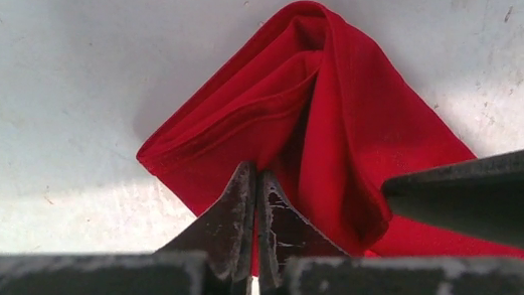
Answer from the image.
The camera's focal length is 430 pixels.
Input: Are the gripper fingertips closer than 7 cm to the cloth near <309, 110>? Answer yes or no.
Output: Yes
